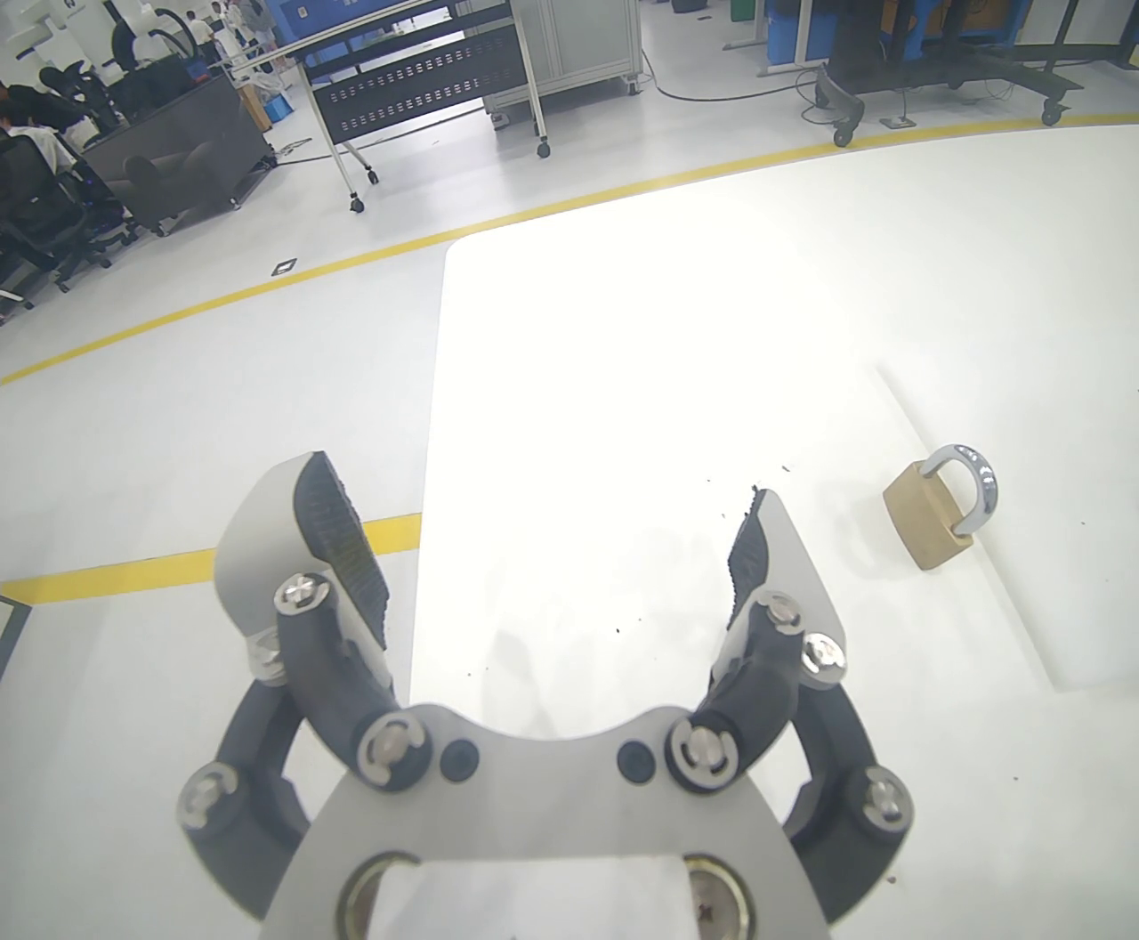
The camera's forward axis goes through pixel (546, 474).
1. pos of the brass padlock relative to cam, x right, y down, z forward, in m
(0.178, 0.028, 0.189)
2. Identify the silver shackle and give its position relative to the camera as x, y, z in m, using the axes x right, y down, z forward.
(0.185, 0.017, 0.172)
